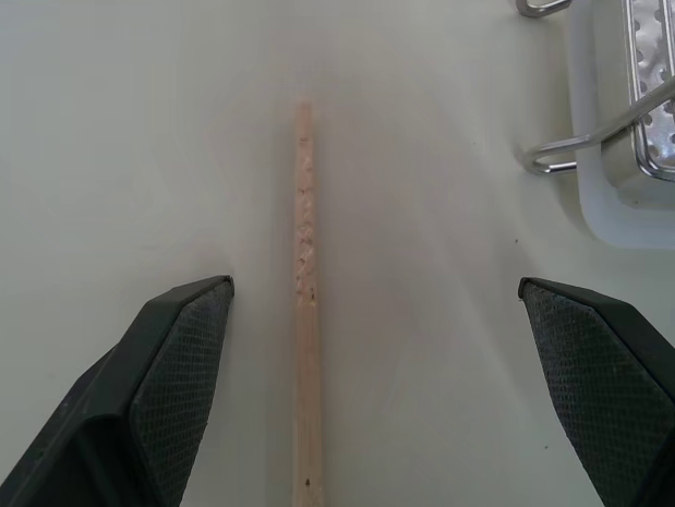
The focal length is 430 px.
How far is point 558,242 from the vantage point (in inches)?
4.62

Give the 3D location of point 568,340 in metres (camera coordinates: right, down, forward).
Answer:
(0.044, 0.017, 0.081)

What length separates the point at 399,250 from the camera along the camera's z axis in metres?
0.11

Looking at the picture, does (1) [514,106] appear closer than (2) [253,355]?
No

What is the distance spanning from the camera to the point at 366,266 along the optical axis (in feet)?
0.35

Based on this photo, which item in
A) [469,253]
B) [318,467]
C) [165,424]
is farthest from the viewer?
[469,253]

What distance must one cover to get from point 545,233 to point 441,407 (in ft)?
0.18

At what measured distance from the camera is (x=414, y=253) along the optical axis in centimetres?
11.0

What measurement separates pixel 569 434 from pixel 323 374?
0.05 meters

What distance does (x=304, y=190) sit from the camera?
10.7cm

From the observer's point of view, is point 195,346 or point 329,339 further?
point 329,339

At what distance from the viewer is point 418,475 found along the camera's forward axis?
9.4 cm

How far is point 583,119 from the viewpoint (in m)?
0.11

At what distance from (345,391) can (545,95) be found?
104 mm

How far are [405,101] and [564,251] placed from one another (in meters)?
0.06

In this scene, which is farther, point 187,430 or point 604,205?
point 604,205

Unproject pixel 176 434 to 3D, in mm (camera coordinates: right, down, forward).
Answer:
(-26, 29, 68)

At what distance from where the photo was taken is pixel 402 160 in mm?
116

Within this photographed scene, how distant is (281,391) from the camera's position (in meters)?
0.10

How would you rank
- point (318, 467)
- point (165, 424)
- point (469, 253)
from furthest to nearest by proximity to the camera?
point (469, 253)
point (318, 467)
point (165, 424)

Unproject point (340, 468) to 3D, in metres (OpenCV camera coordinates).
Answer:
(0.001, 0.046, 0.092)

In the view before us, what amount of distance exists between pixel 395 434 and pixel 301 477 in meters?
0.02

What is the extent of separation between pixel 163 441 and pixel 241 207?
58mm
